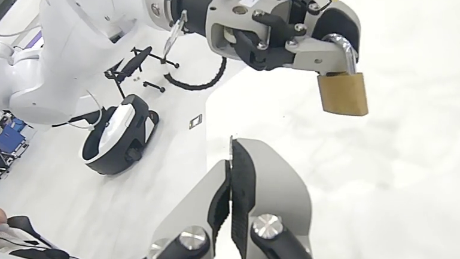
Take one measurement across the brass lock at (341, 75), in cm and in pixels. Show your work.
Physical size ≈ 3.3 cm
Edge pixels: (317, 79), (360, 73)
Size in the image = √((360 - 317)² + (79 - 73)²) = 43 px
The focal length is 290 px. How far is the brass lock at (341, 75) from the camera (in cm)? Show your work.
Depth = focal length × physical size / size in the image = 290 × 3.3 / 43 = 22.3 cm
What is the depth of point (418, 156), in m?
0.260
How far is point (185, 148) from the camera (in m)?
2.090
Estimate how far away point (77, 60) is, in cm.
33.8
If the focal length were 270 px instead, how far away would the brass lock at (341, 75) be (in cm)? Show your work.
Depth = focal length × physical size / size in the image = 270 × 3.3 / 43 = 20.7 cm
